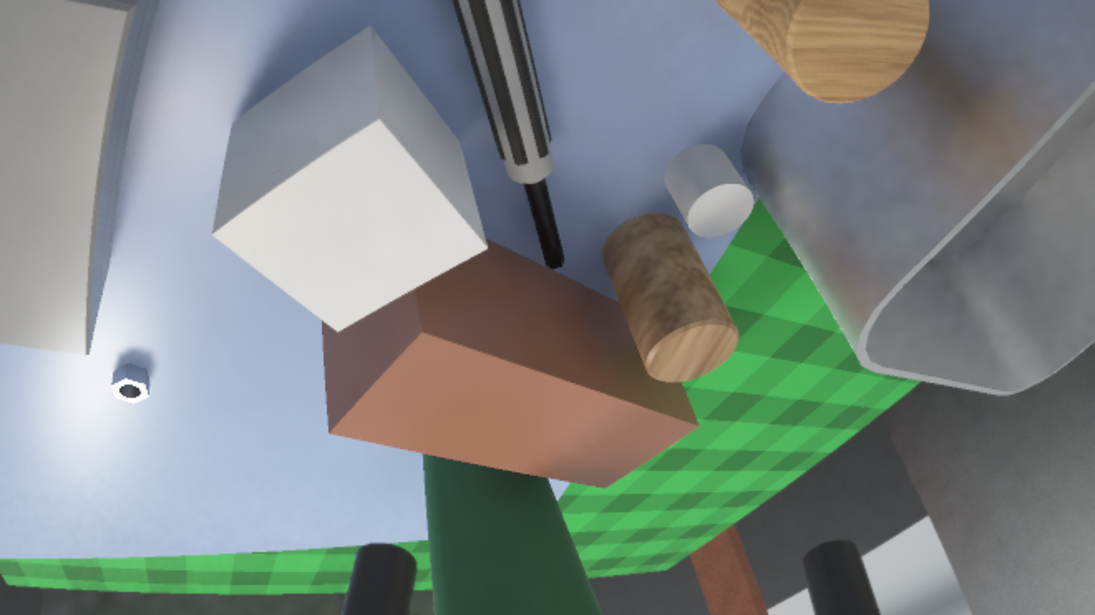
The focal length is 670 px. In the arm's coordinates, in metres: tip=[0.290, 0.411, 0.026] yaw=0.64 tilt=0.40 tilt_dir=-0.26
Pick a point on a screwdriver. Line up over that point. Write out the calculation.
Screwdriver: pixel (513, 105)
Where the gripper would land: (486, 150)
Gap right in the image ≈ 0.006 m
Gap up in the image ≈ 0.023 m
Image right, in the arm's axes = (cos(yaw), sin(yaw)) = (cos(0.64), sin(0.64)) = (0.802, 0.597)
Image up, in the arm's axes = (-sin(yaw), cos(yaw)) = (-0.597, 0.802)
Move = gap right × image right + gap up × image up = 0.006 × (0.802, 0.597) + 0.023 × (-0.597, 0.802) = (-0.009, 0.022) m
New position = tip + move = (0.290, 0.411) + (-0.009, 0.022) = (0.281, 0.433) m
Distance to move = √((-0.009)² + 0.022²) = 0.024 m
Lined up before the move (within 0.02 m)? 0.024 ≥ 0.02, so no
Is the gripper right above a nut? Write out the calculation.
Nut: pixel (130, 383)
Where the gripper would land: (486, 150)
Gap right in the image ≈ -0.133 m
Gap up in the image ≈ -0.054 m
Image right, in the arm's axes = (cos(yaw), sin(yaw)) = (cos(0.64), sin(0.64)) = (0.802, 0.597)
Image up, in the arm's axes = (-sin(yaw), cos(yaw)) = (-0.597, 0.802)
Move = gap right × image right + gap up × image up = -0.133 × (0.802, 0.597) + (-0.054) × (-0.597, 0.802) = (-0.074, -0.123) m
New position = tip + move = (0.290, 0.411) + (-0.074, -0.123) = (0.216, 0.288) m
Distance to move = √((-0.074)² + (-0.123)²) = 0.144 m
Lined up (within 0.02 m)? 0.144 ≥ 0.02, so no
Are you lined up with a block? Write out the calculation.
Block: pixel (503, 375)
Where the gripper would land: (486, 150)
Gap right in the image ≈ -0.007 m, ignoring height (the point only appears right of the landing spot because of the viewpoint)
Gap up in the image ≈ -0.036 m
Image right, in the arm's axes = (cos(yaw), sin(yaw)) = (cos(0.64), sin(0.64)) = (0.802, 0.597)
Image up, in the arm's axes = (-sin(yaw), cos(yaw)) = (-0.597, 0.802)
Move = gap right × image right + gap up × image up = -0.007 × (0.802, 0.597) + (-0.036) × (-0.597, 0.802) = (0.016, -0.033) m
New position = tip + move = (0.290, 0.411) + (0.016, -0.033) = (0.306, 0.378) m
Distance to move = √(0.016² + (-0.033)²) = 0.037 m
Lined up (within 0.02 m)? 0.037 ≥ 0.02, so no
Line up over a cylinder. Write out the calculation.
Cylinder: pixel (667, 299)
Where the gripper would land: (486, 150)
Gap right in the image ≈ 0.044 m
Gap up in the image ≈ -0.034 m
Image right, in the arm's axes = (cos(yaw), sin(yaw)) = (cos(0.64), sin(0.64)) = (0.802, 0.597)
Image up, in the arm's axes = (-sin(yaw), cos(yaw)) = (-0.597, 0.802)
Move = gap right × image right + gap up × image up = 0.044 × (0.802, 0.597) + (-0.034) × (-0.597, 0.802) = (0.056, -0.001) m
New position = tip + move = (0.290, 0.411) + (0.056, -0.001) = (0.346, 0.410) m
Distance to move = √(0.056² + (-0.001)²) = 0.056 m
Lined up before the move (within 0.02 m)? 0.056 ≥ 0.02, so no
